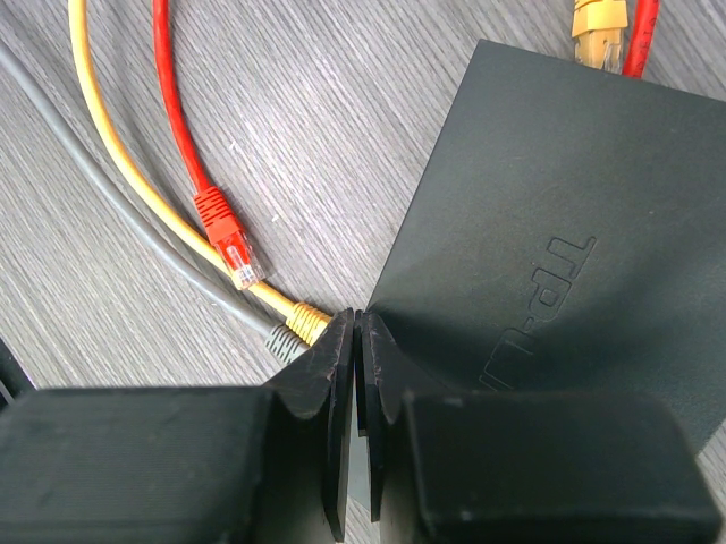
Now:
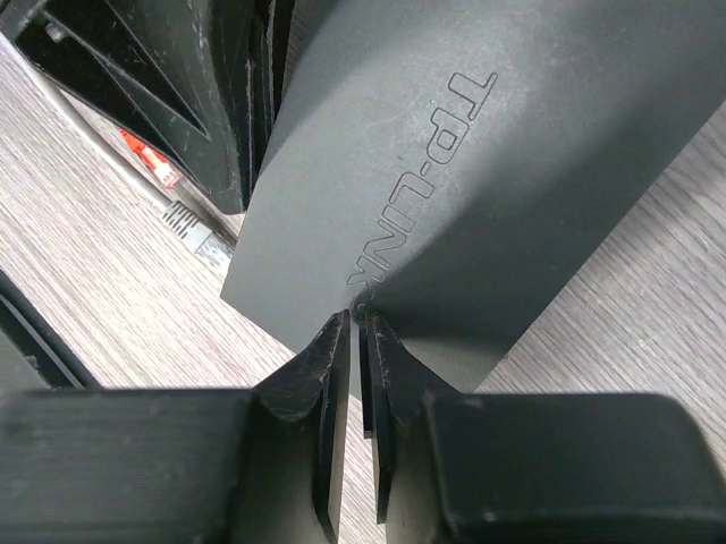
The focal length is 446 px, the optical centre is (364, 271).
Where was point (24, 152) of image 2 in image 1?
[60, 210]
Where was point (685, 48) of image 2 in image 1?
out of view
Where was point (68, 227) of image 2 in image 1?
[95, 298]
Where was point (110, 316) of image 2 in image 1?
hidden
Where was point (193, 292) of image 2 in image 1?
hidden
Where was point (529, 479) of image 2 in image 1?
on the gripper
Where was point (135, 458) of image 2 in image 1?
on the gripper
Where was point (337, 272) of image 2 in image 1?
hidden
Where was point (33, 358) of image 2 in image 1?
out of view
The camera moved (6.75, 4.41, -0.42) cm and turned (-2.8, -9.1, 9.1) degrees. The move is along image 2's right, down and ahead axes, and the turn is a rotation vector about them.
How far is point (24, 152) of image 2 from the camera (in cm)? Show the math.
In image 1: (60, 210)
Lens distortion: small
With the camera's turn undone = (60, 210) rotated by (2.8, 9.1, -9.1) degrees = (146, 234)
Shift in x = 146 - 24 = 122 px
Pixels from centre = 146 - 364 = -218 px
Depth = (focal length * move right - pixels from centre * move ahead) / shift = (446 * 6.75 - (-218) * (-0.42)) / 122 = (3010.5 - 91.56) / 122 = 2918.94 / 122 = 23.9 cm
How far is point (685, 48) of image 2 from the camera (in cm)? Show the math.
In image 1: out of view, so can't triangulate
Depth ≈ 9.8 cm
